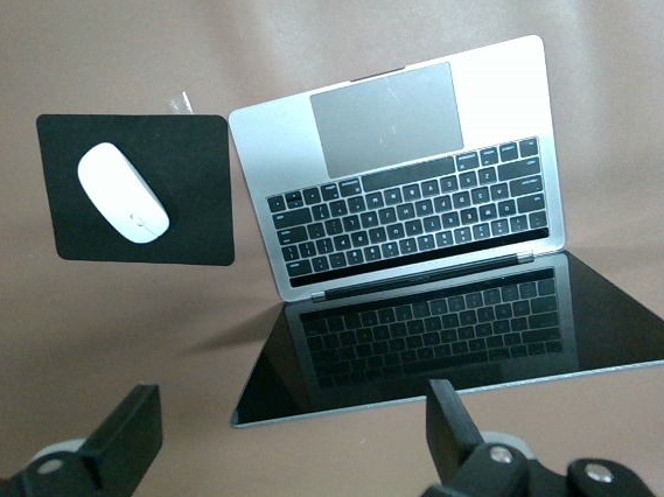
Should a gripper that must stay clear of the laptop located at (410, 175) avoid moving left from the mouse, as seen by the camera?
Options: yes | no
no
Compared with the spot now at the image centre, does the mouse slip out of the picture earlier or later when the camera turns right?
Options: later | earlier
earlier
